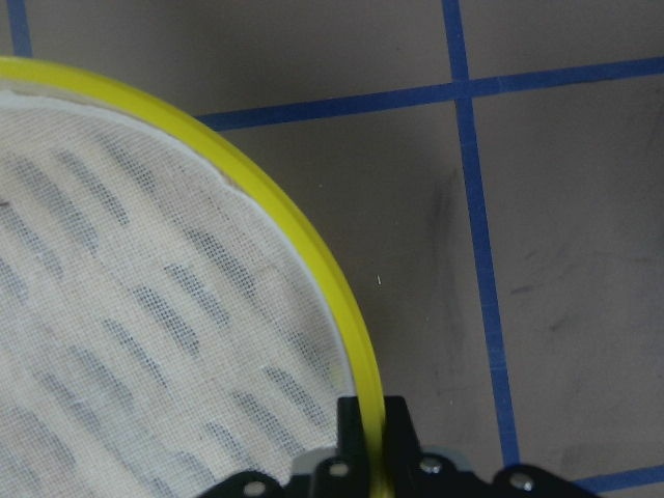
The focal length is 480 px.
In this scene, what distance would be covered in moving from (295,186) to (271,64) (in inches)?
2.76

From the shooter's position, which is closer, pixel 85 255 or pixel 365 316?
pixel 85 255

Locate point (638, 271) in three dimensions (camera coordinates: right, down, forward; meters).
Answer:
(0.176, 0.015, 0.280)

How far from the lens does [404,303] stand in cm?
27.5

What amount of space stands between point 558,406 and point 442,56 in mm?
214

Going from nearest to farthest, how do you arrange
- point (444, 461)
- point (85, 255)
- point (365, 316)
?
point (444, 461), point (85, 255), point (365, 316)

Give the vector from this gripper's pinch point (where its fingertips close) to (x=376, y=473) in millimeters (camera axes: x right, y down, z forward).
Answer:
(0, 5, -22)

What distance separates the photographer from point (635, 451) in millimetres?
280

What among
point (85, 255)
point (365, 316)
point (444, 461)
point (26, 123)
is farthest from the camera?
point (365, 316)

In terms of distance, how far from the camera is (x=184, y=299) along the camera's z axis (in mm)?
191

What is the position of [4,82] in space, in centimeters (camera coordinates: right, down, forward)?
(-10.3, -5.1, 14.7)

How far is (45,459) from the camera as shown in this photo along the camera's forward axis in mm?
193

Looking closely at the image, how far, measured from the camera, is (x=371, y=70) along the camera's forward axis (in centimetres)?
27.4

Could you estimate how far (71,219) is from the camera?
0.612 ft

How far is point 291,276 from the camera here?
177mm

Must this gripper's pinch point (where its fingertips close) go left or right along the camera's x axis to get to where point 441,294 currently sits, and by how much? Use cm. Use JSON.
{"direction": "right", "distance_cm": 4.8}

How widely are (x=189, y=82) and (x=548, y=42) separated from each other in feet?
0.682

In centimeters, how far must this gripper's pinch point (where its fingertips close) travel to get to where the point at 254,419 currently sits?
5.3

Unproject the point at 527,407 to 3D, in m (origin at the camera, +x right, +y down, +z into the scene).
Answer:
(0.110, 0.094, 0.278)

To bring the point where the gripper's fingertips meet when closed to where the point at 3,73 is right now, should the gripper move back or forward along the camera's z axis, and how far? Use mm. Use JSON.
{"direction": "back", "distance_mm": 23}

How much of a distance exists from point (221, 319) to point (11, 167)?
9.6 centimetres

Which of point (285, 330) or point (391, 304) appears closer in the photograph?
point (285, 330)

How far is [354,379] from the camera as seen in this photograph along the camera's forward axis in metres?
0.140

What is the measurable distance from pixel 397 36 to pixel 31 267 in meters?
0.219

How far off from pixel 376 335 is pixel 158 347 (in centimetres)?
12.4

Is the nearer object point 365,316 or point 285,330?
point 285,330

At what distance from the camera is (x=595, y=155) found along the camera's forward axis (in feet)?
0.916
